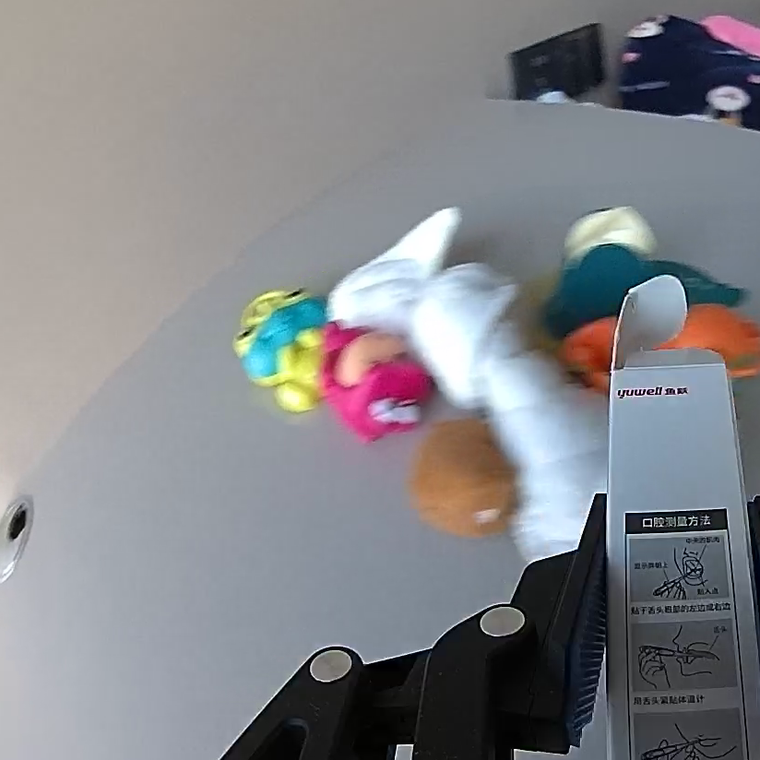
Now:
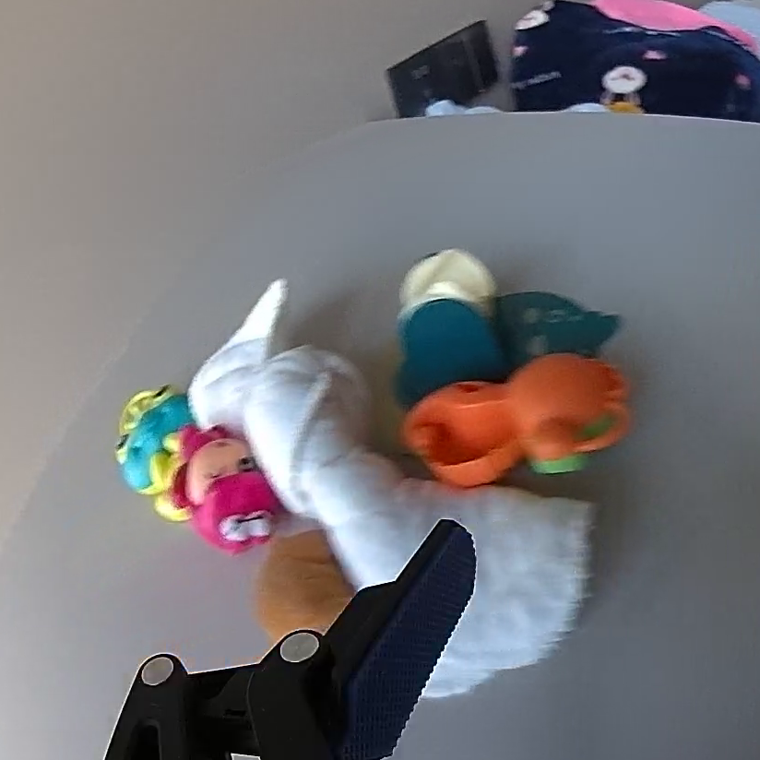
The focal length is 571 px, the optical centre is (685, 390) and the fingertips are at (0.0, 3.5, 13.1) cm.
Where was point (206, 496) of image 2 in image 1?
[362, 378]
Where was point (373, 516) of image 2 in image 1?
[548, 403]
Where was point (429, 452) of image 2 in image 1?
[587, 366]
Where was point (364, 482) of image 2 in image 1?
[539, 377]
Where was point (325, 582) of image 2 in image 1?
[489, 458]
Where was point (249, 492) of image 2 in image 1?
[405, 381]
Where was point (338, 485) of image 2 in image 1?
[516, 375]
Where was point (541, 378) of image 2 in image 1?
[699, 318]
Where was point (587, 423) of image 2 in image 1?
[738, 357]
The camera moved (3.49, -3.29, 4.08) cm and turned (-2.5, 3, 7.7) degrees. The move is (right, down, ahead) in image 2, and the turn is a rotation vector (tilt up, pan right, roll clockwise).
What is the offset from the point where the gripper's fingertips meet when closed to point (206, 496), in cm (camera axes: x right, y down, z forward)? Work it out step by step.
Same point in image 1: (362, 378)
Lens distortion: too large to triangulate
Depth ≈ 14.3 cm
Right of the camera ≈ -16.7 cm
Down from the camera ≈ 3.7 cm
From the fingertips = (right, down, depth) - fingertips = (-16.7, 3.7, 14.3) - (0.0, 3.5, 13.1) = (-16.7, 0.2, 1.2) cm
Between the fingers? no
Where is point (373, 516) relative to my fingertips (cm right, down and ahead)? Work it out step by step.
Same point in image 1: (548, 403)
Lens distortion: too large to triangulate
Depth ≈ 14.2 cm
Right of the camera ≈ -8.9 cm
Down from the camera ≈ 3.6 cm
From the fingertips = (right, down, depth) - fingertips = (-8.9, 3.6, 14.2) - (0.0, 3.5, 13.1) = (-8.9, 0.1, 1.1) cm
Between the fingers? no
